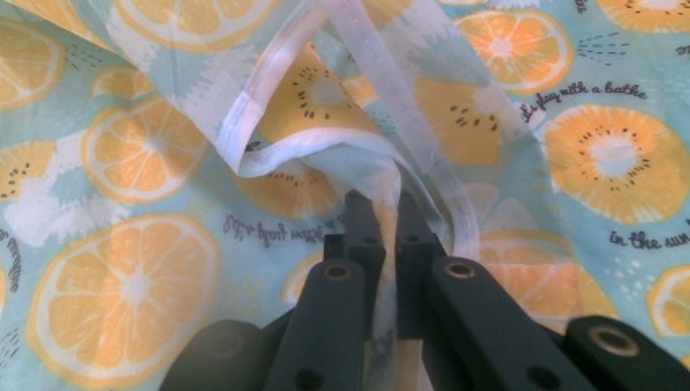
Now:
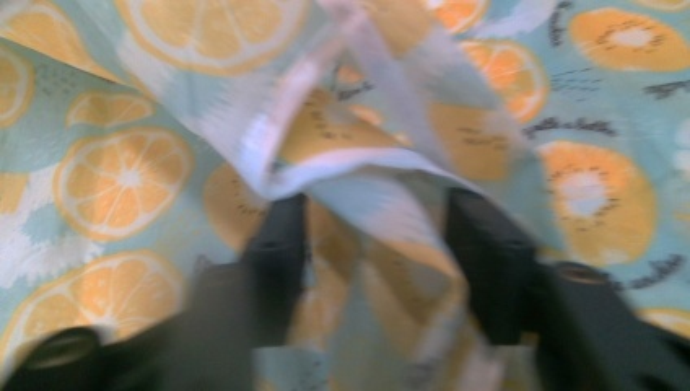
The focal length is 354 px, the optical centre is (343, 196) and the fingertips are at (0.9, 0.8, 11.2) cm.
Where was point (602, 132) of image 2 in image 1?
[633, 95]
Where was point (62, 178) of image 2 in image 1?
[90, 143]
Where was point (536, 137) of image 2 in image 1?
[562, 101]
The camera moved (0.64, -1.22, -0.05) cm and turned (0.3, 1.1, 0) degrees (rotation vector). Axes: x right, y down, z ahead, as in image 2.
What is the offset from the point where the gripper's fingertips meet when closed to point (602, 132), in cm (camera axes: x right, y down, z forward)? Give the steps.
In image 1: (633, 95)
Lens distortion: small
Corrected for the turn = (633, 95) rotated by (-0.3, -1.1, 0) degrees = (621, 99)
Disparity in y = 99 - 132 = -33 px
Pixels from centre = 99 - 196 = -97 px
Depth = (focal length * move down - pixels from centre * move ahead) / disparity = (354 * (-1.22) - (-97) * (-0.05)) / (-33) = (-431.88 - 4.85) / (-33) = -436.73 / (-33) = 13.2 cm
Right of the camera = (x - centre x) * depth / focal length = (602 - 343) * 13.2 / 354 = 9.7 cm
Down from the camera = (y - centre y) * depth / focal length = (132 - 196) * 13.2 / 354 = -2.4 cm
From the fingertips = (right, down, depth) - fingertips = (9.7, -2.4, 13.2) - (0.9, 0.8, 11.2) = (8.8, -3.2, 2.0) cm
If I closed now, would that point be between the fingertips? no
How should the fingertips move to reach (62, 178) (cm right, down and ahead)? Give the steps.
In image 1: (90, 143)
Lens distortion: small
Corrected for the turn = (90, 143) rotated by (-0.3, -1.1, 0) degrees = (80, 144)
Disparity in y = 144 - 178 = -34 px
Pixels from centre = 144 - 196 = -52 px
Depth = (focal length * move down - pixels from centre * move ahead) / disparity = (354 * (-1.22) - (-52) * (-0.05)) / (-34) = (-431.88 - 2.6) / (-34) = -434.48 / (-34) = 12.8 cm
Right of the camera = (x - centre x) * depth / focal length = (62 - 343) * 12.8 / 354 = -10.2 cm
Down from the camera = (y - centre y) * depth / focal length = (178 - 196) * 12.8 / 354 = -0.7 cm
From the fingertips = (right, down, depth) - fingertips = (-10.2, -0.7, 12.8) - (0.9, 0.8, 11.2) = (-11.1, -1.5, 1.6) cm
If I closed now, would that point be between the fingertips? no
